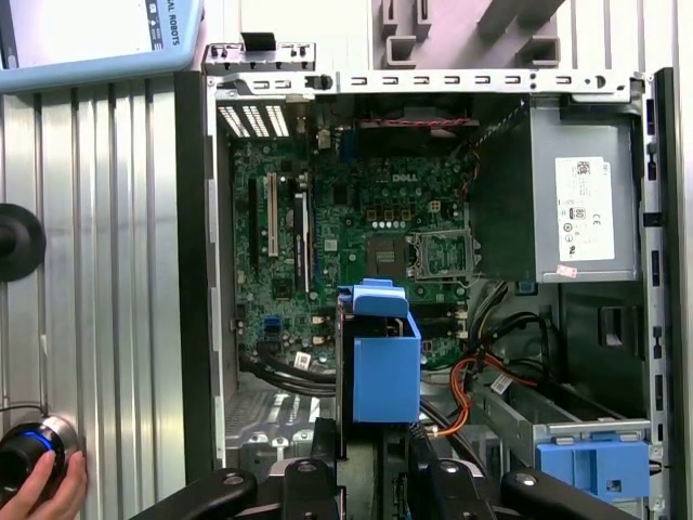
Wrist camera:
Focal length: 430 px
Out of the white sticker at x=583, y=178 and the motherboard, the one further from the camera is the motherboard.
